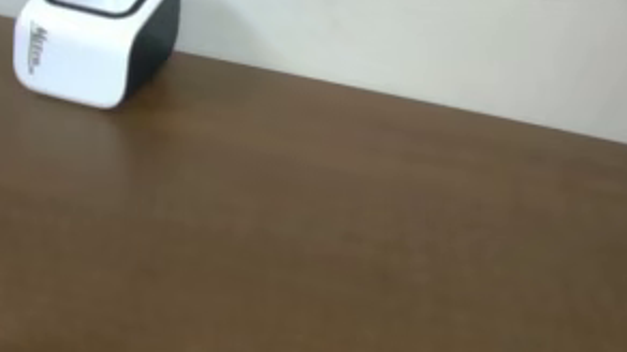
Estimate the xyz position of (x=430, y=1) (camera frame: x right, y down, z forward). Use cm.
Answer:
(9.9, -14.7, 57.7)

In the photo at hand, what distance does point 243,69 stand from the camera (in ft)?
2.044

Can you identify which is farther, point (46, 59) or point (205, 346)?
point (46, 59)

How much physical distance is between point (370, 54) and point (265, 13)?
0.099m

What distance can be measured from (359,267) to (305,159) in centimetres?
12.2

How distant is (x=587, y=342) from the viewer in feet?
1.216

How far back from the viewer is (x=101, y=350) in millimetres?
323

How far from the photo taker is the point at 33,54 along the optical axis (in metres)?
0.516

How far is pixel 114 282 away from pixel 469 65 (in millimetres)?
365

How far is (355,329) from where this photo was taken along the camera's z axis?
35.6 centimetres

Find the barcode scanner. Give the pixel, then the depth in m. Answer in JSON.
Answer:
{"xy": [99, 28], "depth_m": 0.503}

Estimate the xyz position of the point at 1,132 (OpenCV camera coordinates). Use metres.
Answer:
(-0.209, -0.030, 0.477)

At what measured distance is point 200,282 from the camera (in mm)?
373

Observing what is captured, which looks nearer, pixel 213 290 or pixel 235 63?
pixel 213 290

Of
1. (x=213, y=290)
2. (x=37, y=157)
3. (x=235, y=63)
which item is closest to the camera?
(x=213, y=290)

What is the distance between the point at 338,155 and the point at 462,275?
0.480 feet

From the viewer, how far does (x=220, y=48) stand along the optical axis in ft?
2.083

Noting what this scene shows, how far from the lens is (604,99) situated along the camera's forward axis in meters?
0.588
